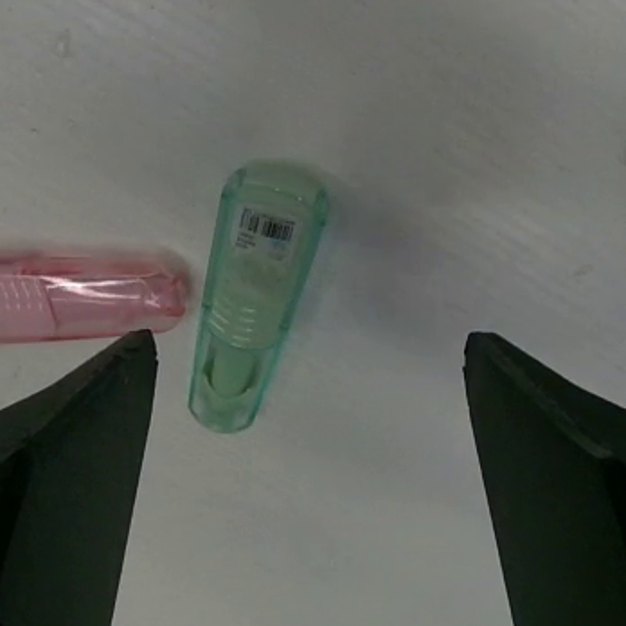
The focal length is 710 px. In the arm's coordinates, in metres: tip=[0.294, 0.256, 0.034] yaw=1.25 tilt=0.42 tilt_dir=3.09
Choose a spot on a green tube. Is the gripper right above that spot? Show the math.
Green tube: at (256, 294)
Spot straight below the gripper: (329, 255)
Gap right in the image ≈ -0.019 m
Gap up in the image ≈ -0.007 m
Image right, in the arm's axes = (cos(yaw), sin(yaw)) = (cos(1.25), sin(1.25)) = (0.315, 0.949)
Image up, in the arm's axes = (-sin(yaw), cos(yaw)) = (-0.949, 0.315)
Move = gap right × image right + gap up × image up = -0.019 × (0.315, 0.949) + (-0.007) × (-0.949, 0.315) = (0.001, -0.020) m
New position = tip + move = (0.294, 0.256) + (0.001, -0.020) = (0.295, 0.236) m
Length of the move = √(0.001² + (-0.020)²) = 0.02002 m
Lined up (within 0.02 m)? 0.02002 ≥ 0.02, so no
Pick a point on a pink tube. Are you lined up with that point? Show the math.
Pink tube: at (36, 299)
Spot straight below the gripper: (329, 255)
Gap right in the image ≈ -0.081 m
Gap up in the image ≈ -0.013 m
Image right, in the arm's axes = (cos(yaw), sin(yaw)) = (cos(1.25), sin(1.25)) = (0.315, 0.949)
Image up, in the arm's axes = (-sin(yaw), cos(yaw)) = (-0.949, 0.315)
Move = gap right × image right + gap up × image up = -0.081 × (0.315, 0.949) + (-0.013) × (-0.949, 0.315) = (-0.013, -0.081) m
New position = tip + move = (0.294, 0.256) + (-0.013, -0.081) = (0.281, 0.175) m
Length of the move = √((-0.013)² + (-0.081)²) = 0.082 m
Lined up (within 0.02 m)? 0.082 ≥ 0.02, so no
